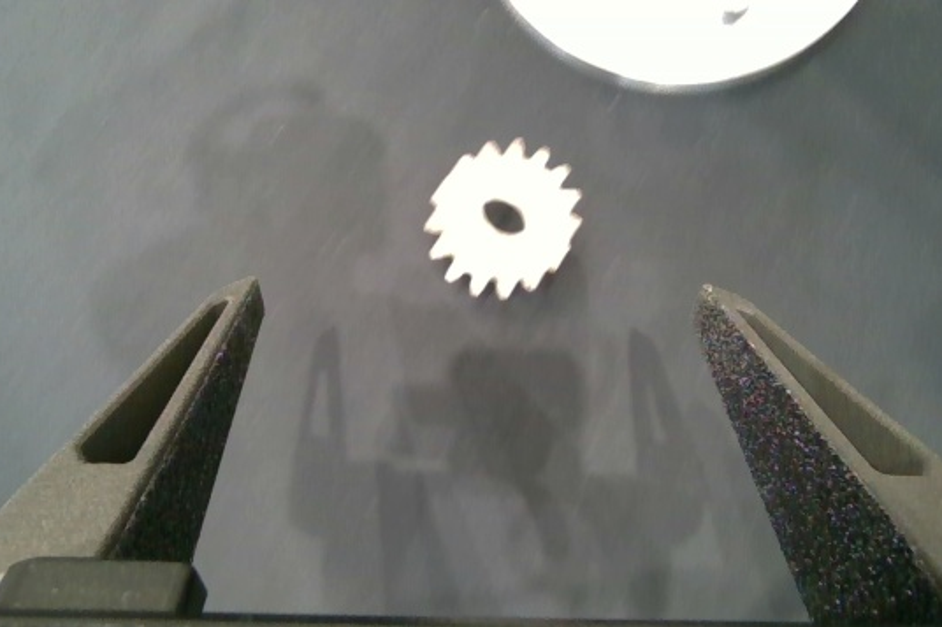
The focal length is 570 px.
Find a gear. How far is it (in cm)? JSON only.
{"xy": [507, 257], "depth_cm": 16.6}
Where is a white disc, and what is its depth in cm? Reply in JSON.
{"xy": [673, 44], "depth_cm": 19.2}
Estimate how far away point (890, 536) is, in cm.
7.0
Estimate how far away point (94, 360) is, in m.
0.191
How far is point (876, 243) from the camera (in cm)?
19.1
